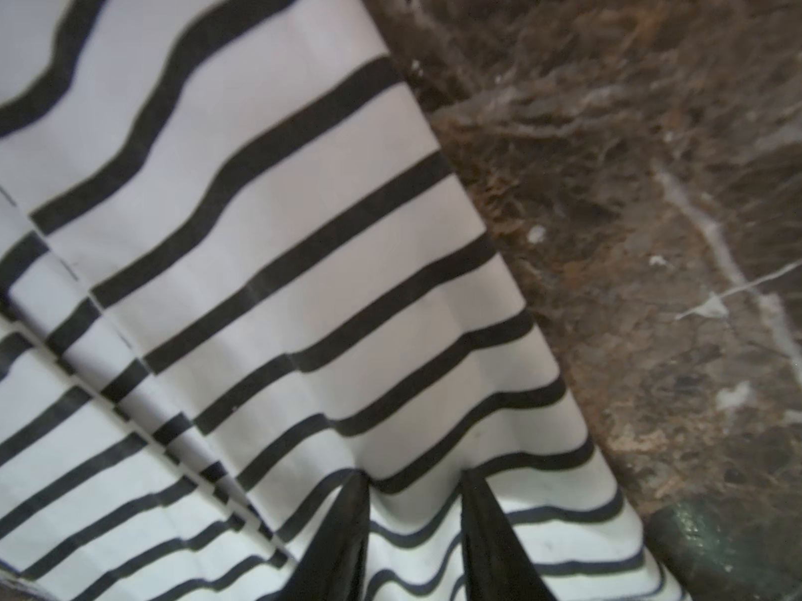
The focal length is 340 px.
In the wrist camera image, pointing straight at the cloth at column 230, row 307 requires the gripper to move up.
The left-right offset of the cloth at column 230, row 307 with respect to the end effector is 5 centimetres left.
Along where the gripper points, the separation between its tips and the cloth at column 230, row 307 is 1 centimetre.
